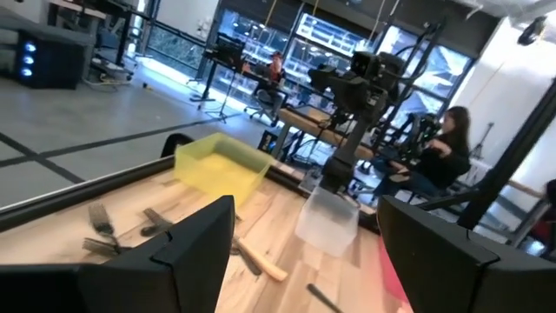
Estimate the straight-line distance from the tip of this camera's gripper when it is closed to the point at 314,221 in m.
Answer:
0.504

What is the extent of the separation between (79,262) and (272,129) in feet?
8.497

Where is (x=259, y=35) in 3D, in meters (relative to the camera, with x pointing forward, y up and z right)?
(4.668, 2.063, -0.359)

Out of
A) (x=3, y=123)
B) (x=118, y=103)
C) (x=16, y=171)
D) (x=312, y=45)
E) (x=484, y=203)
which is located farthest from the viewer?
(x=312, y=45)

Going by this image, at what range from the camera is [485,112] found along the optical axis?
13.465ft

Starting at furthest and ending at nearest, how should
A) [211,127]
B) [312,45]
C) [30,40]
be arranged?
[312,45] > [211,127] > [30,40]

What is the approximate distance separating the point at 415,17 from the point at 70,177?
15.950ft

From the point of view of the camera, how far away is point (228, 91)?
477.7 cm

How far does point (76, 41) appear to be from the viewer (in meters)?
2.824

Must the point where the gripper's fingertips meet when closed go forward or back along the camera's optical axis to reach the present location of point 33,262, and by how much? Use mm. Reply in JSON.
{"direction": "forward", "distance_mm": 224}

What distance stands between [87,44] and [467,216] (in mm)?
3616

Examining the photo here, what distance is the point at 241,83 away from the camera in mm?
4699

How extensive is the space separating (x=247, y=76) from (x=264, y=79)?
0.264 metres

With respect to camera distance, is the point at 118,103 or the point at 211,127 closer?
the point at 118,103

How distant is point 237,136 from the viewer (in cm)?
378.1

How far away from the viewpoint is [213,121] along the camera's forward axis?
3918 mm

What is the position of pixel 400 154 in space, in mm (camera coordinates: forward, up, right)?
(2396, 42, 1017)

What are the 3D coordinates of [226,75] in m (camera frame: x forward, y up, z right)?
(4.735, 1.415, -0.919)

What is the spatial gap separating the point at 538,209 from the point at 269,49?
421.5cm

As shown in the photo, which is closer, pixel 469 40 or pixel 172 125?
pixel 172 125

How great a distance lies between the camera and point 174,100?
13.389ft

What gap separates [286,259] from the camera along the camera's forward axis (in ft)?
1.748

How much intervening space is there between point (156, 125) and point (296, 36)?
2.810 m

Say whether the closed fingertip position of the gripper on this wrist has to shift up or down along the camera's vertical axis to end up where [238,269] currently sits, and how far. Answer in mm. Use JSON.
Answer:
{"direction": "down", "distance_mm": 162}

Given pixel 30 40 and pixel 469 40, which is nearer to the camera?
pixel 30 40

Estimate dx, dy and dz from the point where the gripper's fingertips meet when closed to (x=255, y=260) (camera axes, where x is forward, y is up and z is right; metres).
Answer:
(0.376, -0.156, -0.053)

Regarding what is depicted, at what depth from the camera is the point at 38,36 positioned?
2503 millimetres
